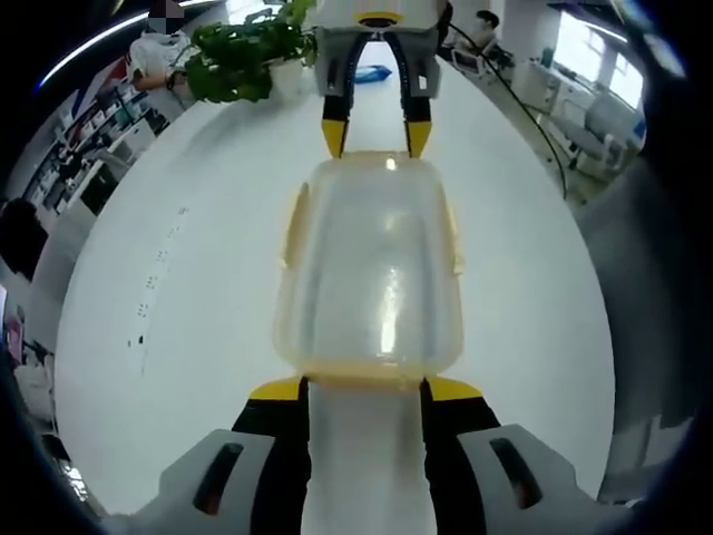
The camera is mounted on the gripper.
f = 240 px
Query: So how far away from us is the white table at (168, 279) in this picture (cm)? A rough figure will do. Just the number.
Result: 23
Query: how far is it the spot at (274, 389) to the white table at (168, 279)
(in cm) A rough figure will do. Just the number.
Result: 26
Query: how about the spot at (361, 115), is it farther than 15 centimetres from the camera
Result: Yes.
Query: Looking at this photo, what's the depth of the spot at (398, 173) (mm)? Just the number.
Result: 261
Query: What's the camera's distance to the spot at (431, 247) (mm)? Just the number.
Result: 215
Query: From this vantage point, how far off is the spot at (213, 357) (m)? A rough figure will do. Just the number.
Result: 0.18
